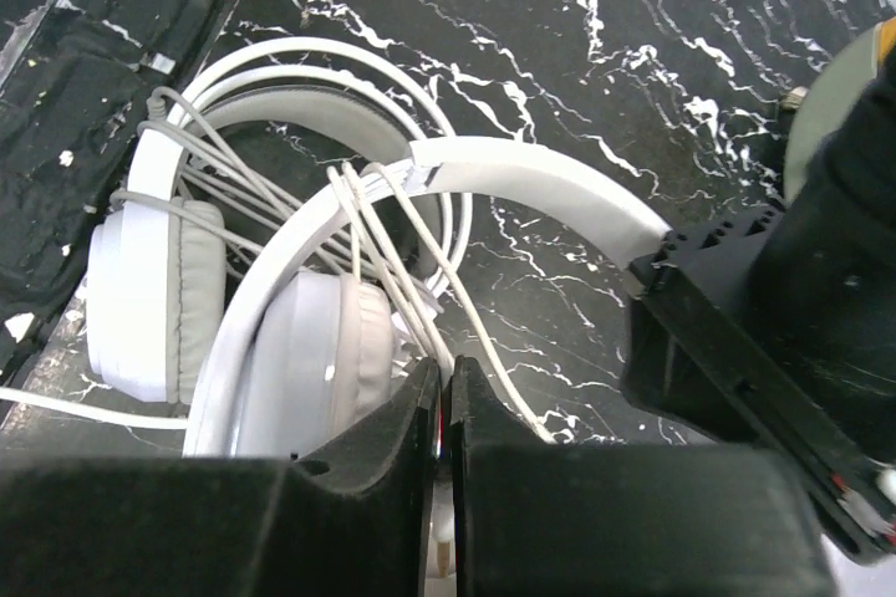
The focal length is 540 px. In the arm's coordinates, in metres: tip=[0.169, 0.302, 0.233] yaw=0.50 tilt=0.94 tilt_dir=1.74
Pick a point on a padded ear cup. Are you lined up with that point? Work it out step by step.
Padded ear cup: at (316, 366)
Going straight down, the gripper lands at: (320, 329)
Gap right in the image ≈ -0.033 m
Gap up in the image ≈ 0.001 m
Image right, in the arm's axes = (cos(yaw), sin(yaw)) = (cos(0.50), sin(0.50)) = (0.878, 0.479)
Image up, in the arm's axes = (-sin(yaw), cos(yaw)) = (-0.479, 0.878)
Move = gap right × image right + gap up × image up = -0.033 × (0.878, 0.479) + 0.001 × (-0.479, 0.878) = (-0.029, -0.015) m
Goal = tip + move = (0.169, 0.302) + (-0.029, -0.015) = (0.140, 0.287) m
Distance to move = √((-0.029)² + (-0.015)²) = 0.033 m
Lined up (within 0.02 m)? 0.033 ≥ 0.02, so no
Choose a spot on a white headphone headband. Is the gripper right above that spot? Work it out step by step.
White headphone headband: at (514, 171)
Going straight down, the gripper lands at: (320, 329)
Gap right in the image ≈ 0.034 m
Gap up in the image ≈ 0.062 m
Image right, in the arm's axes = (cos(yaw), sin(yaw)) = (cos(0.50), sin(0.50)) = (0.878, 0.479)
Image up, in the arm's axes = (-sin(yaw), cos(yaw)) = (-0.479, 0.878)
Move = gap right × image right + gap up × image up = 0.034 × (0.878, 0.479) + 0.062 × (-0.479, 0.878) = (0.000, 0.071) m
Goal = tip + move = (0.169, 0.302) + (0.000, 0.071) = (0.169, 0.373) m
Distance to move = √(0.000² + 0.071²) = 0.071 m
Lined up (within 0.02 m)? 0.071 ≥ 0.02, so no
